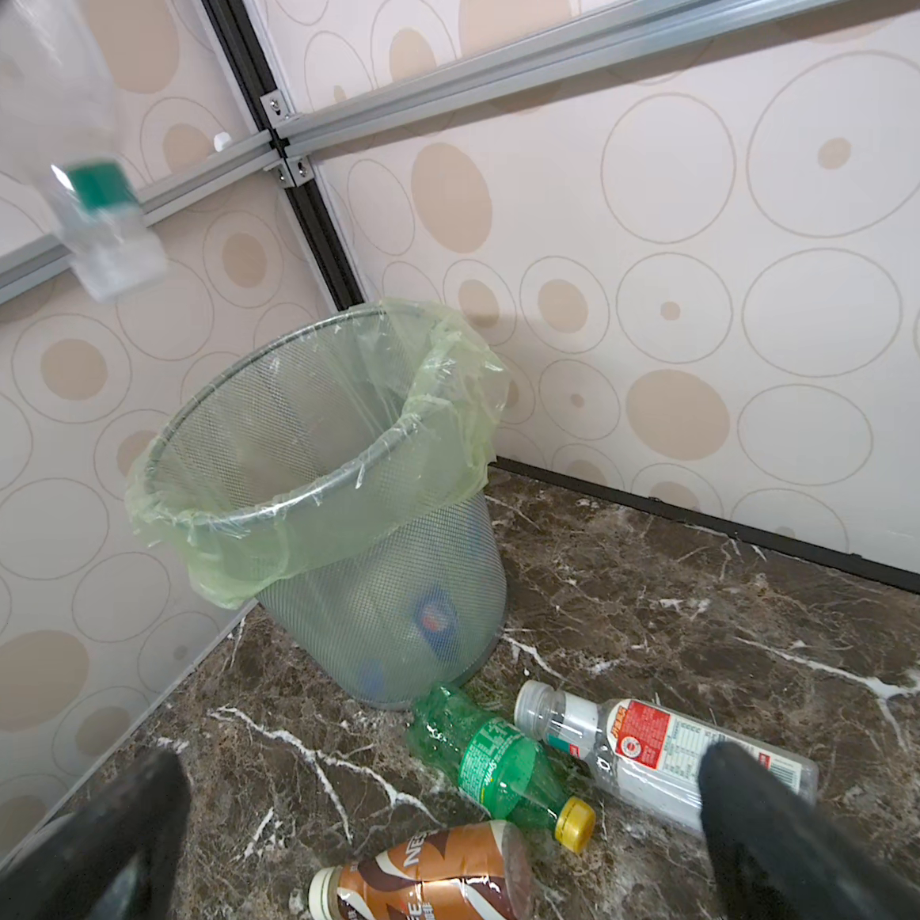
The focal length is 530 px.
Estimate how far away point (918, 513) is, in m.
0.45
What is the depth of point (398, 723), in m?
0.51
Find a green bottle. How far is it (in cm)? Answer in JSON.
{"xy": [495, 766], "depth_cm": 39.4}
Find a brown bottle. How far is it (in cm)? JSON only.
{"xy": [422, 893], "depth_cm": 35.5}
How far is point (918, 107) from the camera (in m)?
0.31
